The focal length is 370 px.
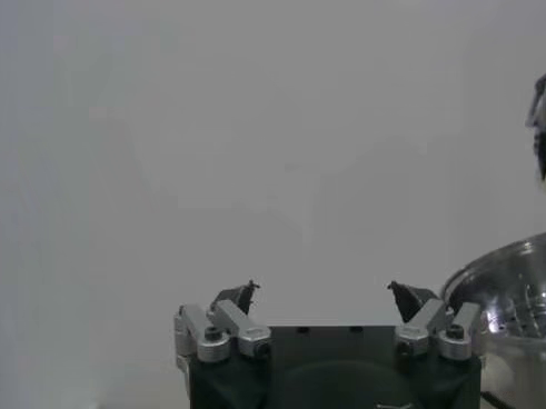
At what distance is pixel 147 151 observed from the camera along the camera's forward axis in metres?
0.649

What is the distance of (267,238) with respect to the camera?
642mm

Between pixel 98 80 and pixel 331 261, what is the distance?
50.6 cm

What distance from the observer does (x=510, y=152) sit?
59.2 cm

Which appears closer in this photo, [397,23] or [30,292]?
[397,23]

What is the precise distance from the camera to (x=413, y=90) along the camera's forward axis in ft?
1.986

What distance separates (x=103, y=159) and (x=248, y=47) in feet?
1.032

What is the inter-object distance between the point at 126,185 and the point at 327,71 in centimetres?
39.8

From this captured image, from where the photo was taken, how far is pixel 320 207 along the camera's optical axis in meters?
0.629

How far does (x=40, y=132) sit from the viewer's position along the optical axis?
2.169ft

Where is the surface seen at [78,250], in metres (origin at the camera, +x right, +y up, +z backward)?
(-0.342, -0.082, -0.673)

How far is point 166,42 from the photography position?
0.634 m

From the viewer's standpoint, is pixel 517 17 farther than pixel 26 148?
No

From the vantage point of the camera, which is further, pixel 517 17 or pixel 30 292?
pixel 30 292

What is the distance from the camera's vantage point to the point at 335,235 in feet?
2.066

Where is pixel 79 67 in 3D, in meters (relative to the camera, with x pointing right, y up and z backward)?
(-0.327, 0.233, -0.648)

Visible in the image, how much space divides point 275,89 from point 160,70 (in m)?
0.197

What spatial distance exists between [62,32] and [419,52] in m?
0.606

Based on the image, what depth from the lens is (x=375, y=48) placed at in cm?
60.9

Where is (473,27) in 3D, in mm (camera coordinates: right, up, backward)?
(341, 302, -592)

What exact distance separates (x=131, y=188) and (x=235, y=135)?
203mm
